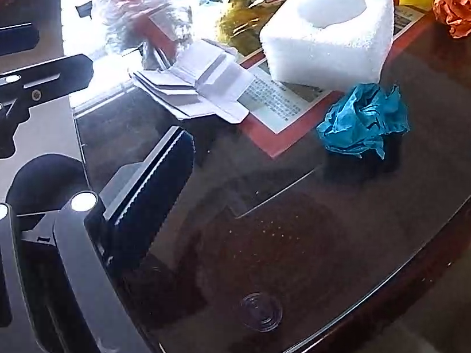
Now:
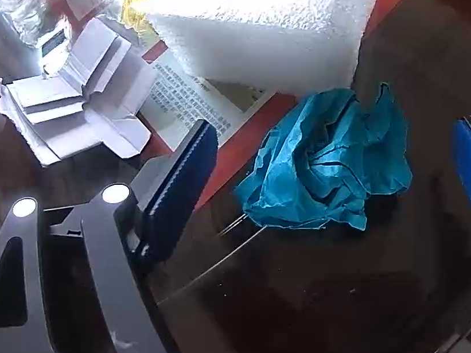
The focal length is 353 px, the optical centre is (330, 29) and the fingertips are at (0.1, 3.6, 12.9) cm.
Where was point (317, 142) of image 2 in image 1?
[362, 103]
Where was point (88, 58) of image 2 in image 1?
[198, 63]
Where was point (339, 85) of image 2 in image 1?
[373, 81]
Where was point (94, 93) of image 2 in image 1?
[205, 84]
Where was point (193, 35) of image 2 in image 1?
[290, 51]
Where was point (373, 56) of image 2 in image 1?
[387, 78]
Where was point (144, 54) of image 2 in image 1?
[240, 65]
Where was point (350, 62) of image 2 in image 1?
[377, 74]
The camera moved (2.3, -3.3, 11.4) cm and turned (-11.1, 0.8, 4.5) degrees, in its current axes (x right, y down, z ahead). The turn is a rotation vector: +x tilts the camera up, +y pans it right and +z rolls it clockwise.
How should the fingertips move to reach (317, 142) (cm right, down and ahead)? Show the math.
In image 1: (362, 103)
Lens distortion: small
Corrected for the turn = (362, 103) rotated by (11.1, -0.8, -4.5) degrees = (359, 31)
Disparity in y = 31 - 142 = -111 px
Pixels from centre = 31 - 29 = 2 px
Depth = (focal length * move down - pixels from centre * move ahead) / disparity = (353 * (-3.3) - 2 * 11.4) / (-111) = (-1164.9 - 22.8) / (-111) = -1187.7 / (-111) = 10.7 cm
Right of the camera = (x - centre x) * depth / focal length = (317 - 330) * 10.7 / 353 = -0.4 cm
Down from the camera = (y - centre y) * depth / focal length = (142 - 29) * 10.7 / 353 = 3.4 cm
From the fingertips = (right, down, depth) - fingertips = (-0.4, 3.4, 10.7) - (0.1, 3.6, 12.9) = (-0.5, -0.2, -2.2) cm
Between the fingers? yes
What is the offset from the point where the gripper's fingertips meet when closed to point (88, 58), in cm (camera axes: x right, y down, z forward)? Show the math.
In image 1: (198, 63)
Lens distortion: too large to triangulate
Estimated depth: about 16.1 cm
Right of the camera: about -13.4 cm
Down from the camera: about 1.6 cm
From the fingertips = (right, down, depth) - fingertips = (-13.4, 1.6, 16.1) - (0.1, 3.6, 12.9) = (-13.5, -2.0, 3.2) cm
Between the fingers? no
